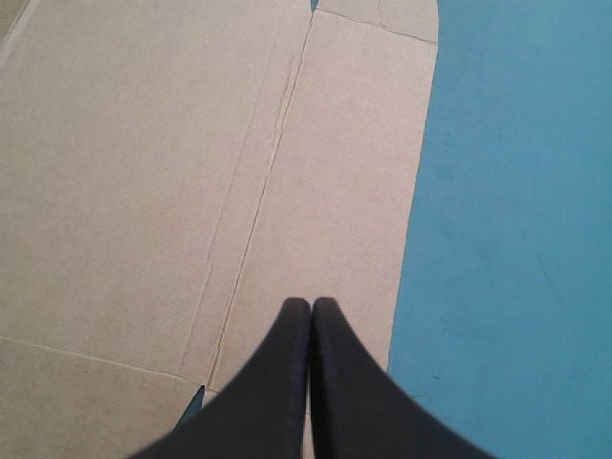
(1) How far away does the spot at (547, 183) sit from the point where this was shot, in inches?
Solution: About 13.4 in from the camera.
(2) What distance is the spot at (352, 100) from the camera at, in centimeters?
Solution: I'd say 34.1 cm.
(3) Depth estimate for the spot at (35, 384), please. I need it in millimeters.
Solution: Around 250 mm.
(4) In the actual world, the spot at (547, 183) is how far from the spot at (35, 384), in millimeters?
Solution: Around 346 mm.
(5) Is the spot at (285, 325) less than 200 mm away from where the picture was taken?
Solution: yes
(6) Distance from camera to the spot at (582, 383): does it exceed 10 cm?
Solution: yes
